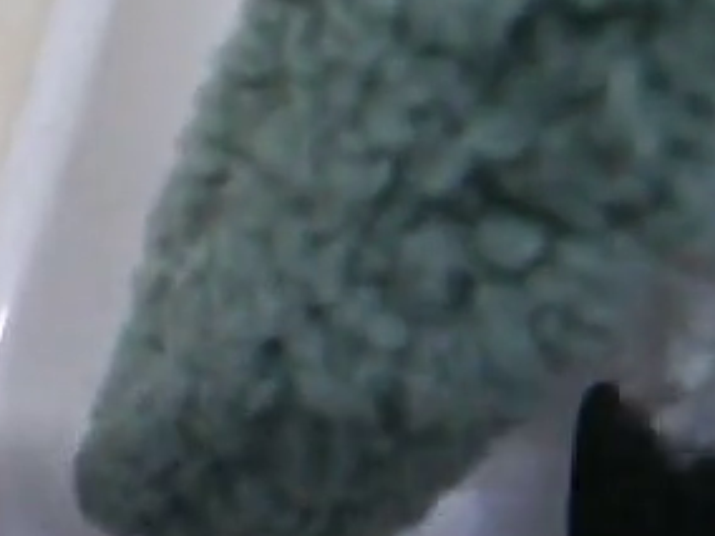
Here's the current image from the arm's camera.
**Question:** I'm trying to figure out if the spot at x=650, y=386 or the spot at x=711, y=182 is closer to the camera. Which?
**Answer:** spot at x=711, y=182

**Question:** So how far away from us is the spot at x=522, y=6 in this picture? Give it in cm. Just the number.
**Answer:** 6.6

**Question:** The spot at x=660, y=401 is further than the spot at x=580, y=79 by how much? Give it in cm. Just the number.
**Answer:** 2.9

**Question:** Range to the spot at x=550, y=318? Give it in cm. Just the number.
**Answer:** 7.6

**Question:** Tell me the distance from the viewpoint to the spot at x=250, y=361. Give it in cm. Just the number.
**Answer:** 8.7

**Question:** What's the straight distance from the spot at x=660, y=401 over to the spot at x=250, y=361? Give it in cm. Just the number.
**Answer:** 3.1

